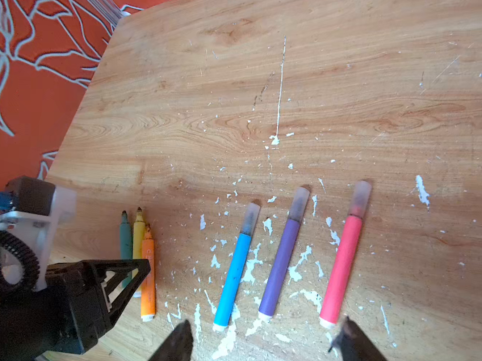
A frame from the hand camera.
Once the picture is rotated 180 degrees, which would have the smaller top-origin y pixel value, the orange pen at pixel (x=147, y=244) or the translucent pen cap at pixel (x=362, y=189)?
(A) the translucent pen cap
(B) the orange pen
(B)
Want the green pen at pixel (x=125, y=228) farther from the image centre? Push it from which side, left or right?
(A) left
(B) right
(B)
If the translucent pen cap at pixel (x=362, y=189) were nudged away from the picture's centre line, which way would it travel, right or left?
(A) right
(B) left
(A)
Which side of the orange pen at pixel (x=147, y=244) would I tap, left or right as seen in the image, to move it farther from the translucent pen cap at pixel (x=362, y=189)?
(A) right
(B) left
(A)
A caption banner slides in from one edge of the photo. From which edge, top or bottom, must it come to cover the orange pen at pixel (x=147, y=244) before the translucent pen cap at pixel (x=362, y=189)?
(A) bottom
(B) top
(A)
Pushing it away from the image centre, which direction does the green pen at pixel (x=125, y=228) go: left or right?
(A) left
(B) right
(A)
